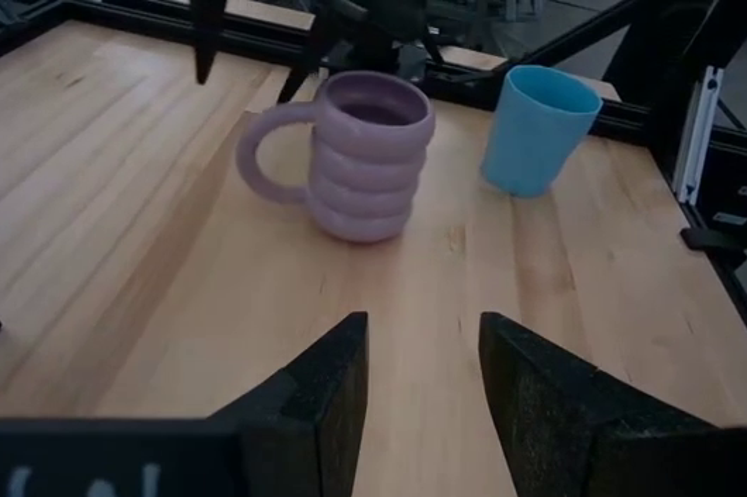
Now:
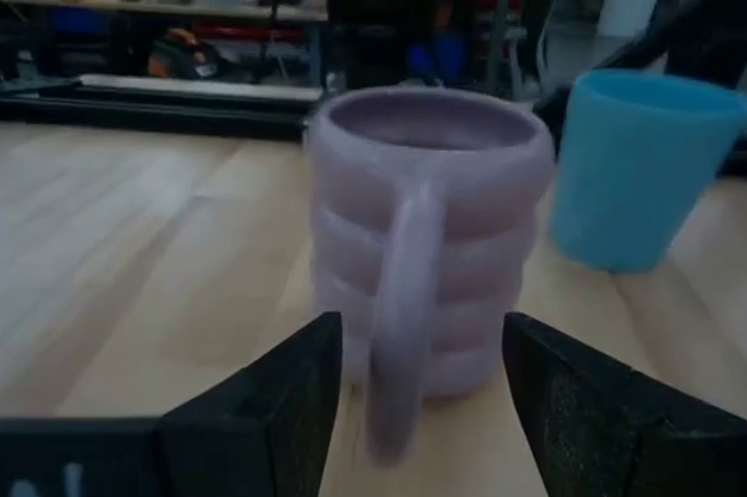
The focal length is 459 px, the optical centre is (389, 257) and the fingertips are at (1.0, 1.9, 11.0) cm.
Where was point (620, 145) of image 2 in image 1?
[523, 121]
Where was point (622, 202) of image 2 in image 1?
[522, 154]
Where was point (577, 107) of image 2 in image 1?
[505, 87]
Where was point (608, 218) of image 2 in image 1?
[513, 162]
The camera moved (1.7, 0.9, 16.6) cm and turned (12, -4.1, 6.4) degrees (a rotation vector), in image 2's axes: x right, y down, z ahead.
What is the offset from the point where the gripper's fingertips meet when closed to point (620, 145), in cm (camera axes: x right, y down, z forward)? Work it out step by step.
Same point in image 1: (523, 121)
Lens distortion: small
With the camera's turn undone = (523, 121) rotated by (-12, 4.1, -6.4) degrees = (542, 203)
Shift in x = 542 - 620 = -78 px
Pixels from centre = 542 - 389 = 153 px
Depth = (focal length * move right - pixels from centre * move ahead) / shift = (459 * 1.7 - 153 * 16.6) / (-78) = (780.3 - 2539.8) / (-78) = -1759.5 / (-78) = 22.6 cm
Right of the camera: about 11.5 cm
Down from the camera: about -5.6 cm
From the fingertips = (right, down, depth) - fingertips = (11.5, -5.6, 22.6) - (1.0, 1.9, 11.0) = (10.5, -7.5, 11.6) cm
Would the fingertips close on that exact spot? no
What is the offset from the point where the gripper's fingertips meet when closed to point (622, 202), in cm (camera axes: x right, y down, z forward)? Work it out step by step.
Same point in image 1: (522, 154)
Lens distortion: small
With the camera's turn undone = (522, 154) rotated by (-12, 4.1, -6.4) degrees = (547, 235)
Shift in x = 547 - 622 = -75 px
Pixels from centre = 547 - 389 = 158 px
Depth = (focal length * move right - pixels from centre * move ahead) / shift = (459 * 1.7 - 158 * 16.6) / (-75) = (780.3 - 2622.8) / (-75) = -1842.5 / (-75) = 24.6 cm
Right of the camera: about 12.7 cm
Down from the camera: about -3.0 cm
From the fingertips = (right, down, depth) - fingertips = (12.7, -3.0, 24.6) - (1.0, 1.9, 11.0) = (11.7, -4.9, 13.6) cm
Would the fingertips close on that exact spot? no
